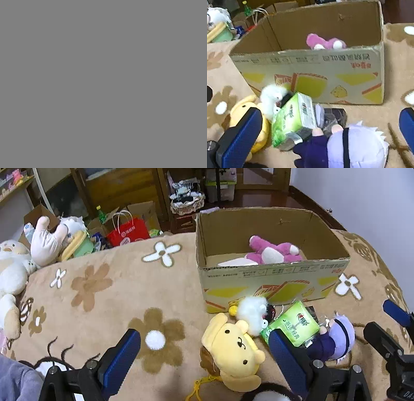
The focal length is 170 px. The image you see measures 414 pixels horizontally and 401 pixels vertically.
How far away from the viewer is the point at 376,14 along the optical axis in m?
0.277

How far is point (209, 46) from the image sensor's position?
2.092 ft

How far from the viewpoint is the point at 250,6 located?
152.6cm

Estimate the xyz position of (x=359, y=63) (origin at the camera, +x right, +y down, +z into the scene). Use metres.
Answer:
(0.059, -0.024, 0.200)

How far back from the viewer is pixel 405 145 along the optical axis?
19.0 cm

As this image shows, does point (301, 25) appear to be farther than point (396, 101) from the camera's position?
Yes

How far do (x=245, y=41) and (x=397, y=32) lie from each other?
328 millimetres

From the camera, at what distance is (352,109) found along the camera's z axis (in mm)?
262

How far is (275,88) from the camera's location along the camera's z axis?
278 millimetres

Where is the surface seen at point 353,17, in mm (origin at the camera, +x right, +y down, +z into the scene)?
(80, -124, 298)

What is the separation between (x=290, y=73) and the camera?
25.1 cm

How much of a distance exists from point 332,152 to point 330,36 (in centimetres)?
24.3

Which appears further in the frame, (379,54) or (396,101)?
(396,101)

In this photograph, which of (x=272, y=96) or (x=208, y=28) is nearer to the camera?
(x=272, y=96)

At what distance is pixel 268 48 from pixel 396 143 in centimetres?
31.0

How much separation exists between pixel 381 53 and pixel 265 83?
0.197 m

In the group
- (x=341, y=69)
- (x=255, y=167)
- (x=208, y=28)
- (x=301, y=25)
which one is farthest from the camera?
(x=208, y=28)

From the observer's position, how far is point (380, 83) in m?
0.216

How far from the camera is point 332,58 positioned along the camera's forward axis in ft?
0.672

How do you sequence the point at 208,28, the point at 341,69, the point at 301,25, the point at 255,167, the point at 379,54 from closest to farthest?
1. the point at 379,54
2. the point at 341,69
3. the point at 255,167
4. the point at 301,25
5. the point at 208,28

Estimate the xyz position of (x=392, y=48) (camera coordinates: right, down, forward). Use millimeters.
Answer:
(167, -70, 320)

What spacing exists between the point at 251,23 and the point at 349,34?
1003 millimetres

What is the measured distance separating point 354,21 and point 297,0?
4.049 feet
